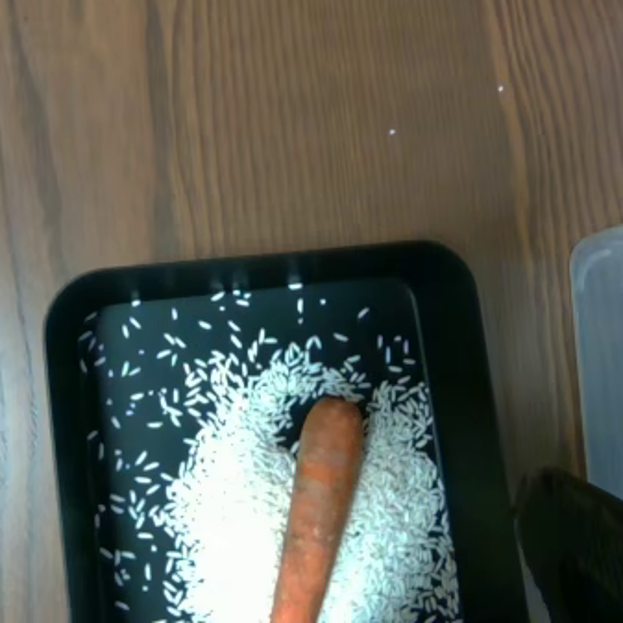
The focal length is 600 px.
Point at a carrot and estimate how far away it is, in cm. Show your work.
Position in the image: (333, 427)
Edges: (290, 508), (347, 517)
Size in the image = √((347 − 290)² + (517 − 508)²) = 58 px
True size ≈ 2.6 cm
Depth = focal length × true size ÷ size in the image = 600 × 2.6 ÷ 58 = 26.9 cm
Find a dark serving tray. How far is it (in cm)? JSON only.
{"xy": [407, 280], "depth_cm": 29.9}
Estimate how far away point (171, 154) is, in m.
0.294
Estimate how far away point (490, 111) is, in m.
0.329
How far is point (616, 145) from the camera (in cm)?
34.1
